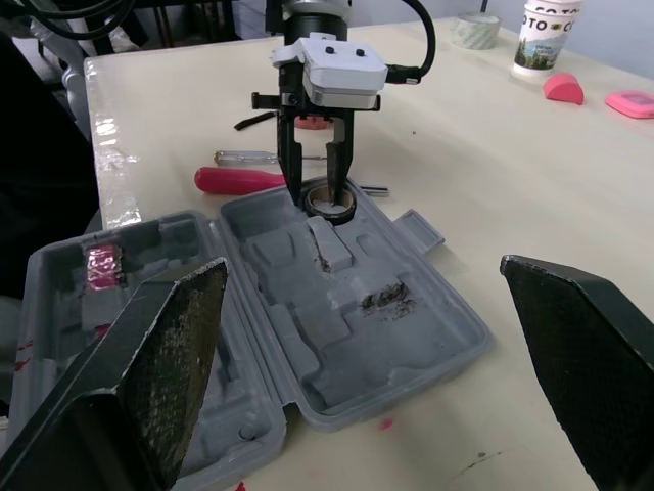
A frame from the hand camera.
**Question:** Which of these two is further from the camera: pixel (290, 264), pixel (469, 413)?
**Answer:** Probably pixel (290, 264).

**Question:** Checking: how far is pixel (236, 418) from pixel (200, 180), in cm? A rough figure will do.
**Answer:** ~22 cm

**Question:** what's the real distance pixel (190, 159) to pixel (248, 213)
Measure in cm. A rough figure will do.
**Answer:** About 13 cm apart.

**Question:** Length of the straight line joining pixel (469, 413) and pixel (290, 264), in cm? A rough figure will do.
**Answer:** 15 cm

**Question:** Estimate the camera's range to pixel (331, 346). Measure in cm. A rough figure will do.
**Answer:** The depth is 24 cm.

